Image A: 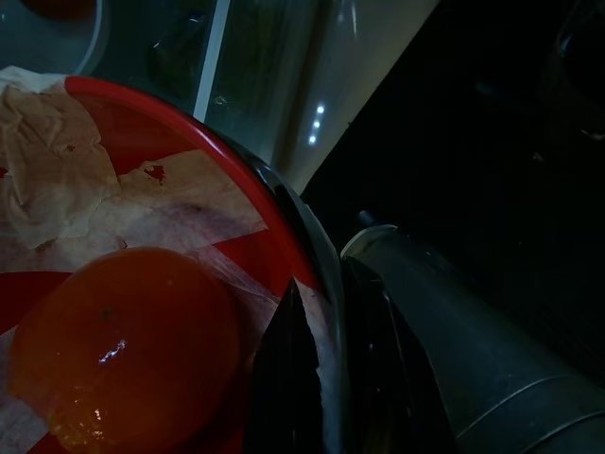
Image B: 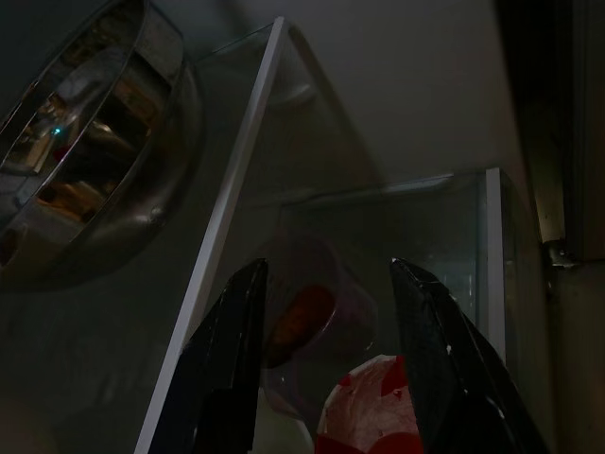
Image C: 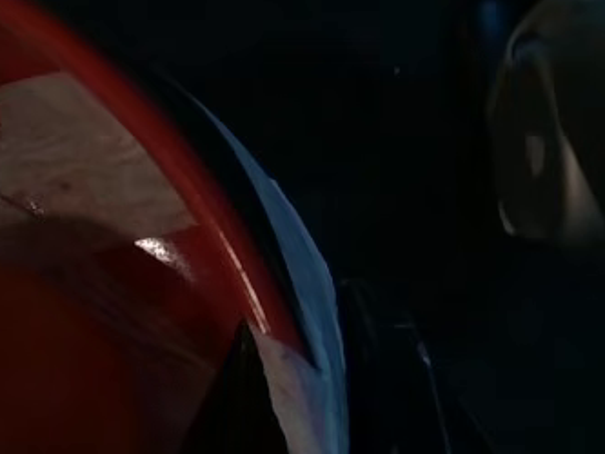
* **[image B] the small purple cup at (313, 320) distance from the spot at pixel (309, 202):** 0.19 metres.
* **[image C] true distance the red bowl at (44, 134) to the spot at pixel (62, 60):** 0.05 metres.
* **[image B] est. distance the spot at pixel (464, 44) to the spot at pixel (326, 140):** 0.16 metres.
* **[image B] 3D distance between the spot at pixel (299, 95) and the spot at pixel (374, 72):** 0.08 metres.
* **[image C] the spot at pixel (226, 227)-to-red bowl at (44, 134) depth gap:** 0.04 metres.
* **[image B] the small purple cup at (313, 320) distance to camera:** 0.33 metres.
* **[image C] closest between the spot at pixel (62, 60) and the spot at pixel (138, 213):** The spot at pixel (62, 60).
